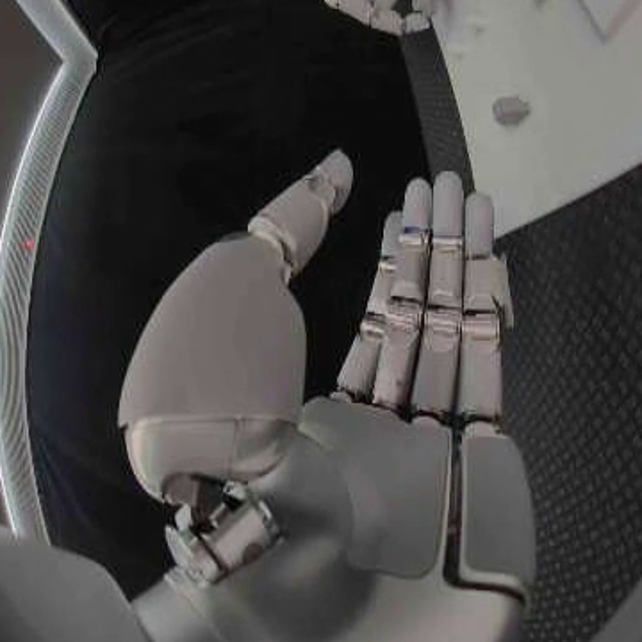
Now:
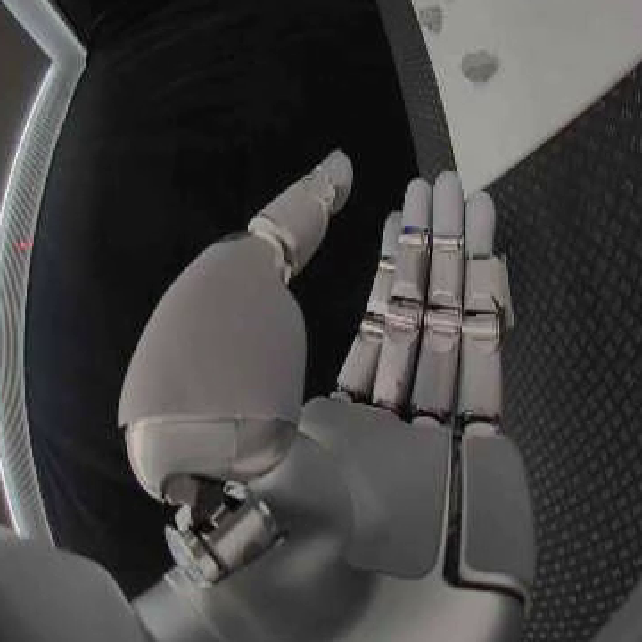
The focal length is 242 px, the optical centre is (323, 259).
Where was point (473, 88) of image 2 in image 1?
[502, 131]
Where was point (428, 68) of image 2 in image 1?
[451, 100]
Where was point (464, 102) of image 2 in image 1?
[490, 142]
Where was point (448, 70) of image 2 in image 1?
[474, 107]
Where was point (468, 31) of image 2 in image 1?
[498, 70]
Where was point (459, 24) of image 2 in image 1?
[489, 61]
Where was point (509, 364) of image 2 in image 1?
[522, 409]
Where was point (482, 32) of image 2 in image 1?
[514, 75]
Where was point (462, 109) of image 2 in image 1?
[488, 149]
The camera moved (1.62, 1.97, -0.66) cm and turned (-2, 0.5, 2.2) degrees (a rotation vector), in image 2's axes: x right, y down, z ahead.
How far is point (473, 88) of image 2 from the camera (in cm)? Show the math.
In image 1: (502, 131)
Lens distortion: too large to triangulate
Depth by eye ≈ 16.6 cm
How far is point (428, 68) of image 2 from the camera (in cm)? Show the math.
In image 1: (451, 100)
Lens distortion: too large to triangulate
Depth by eye ≈ 24.2 cm
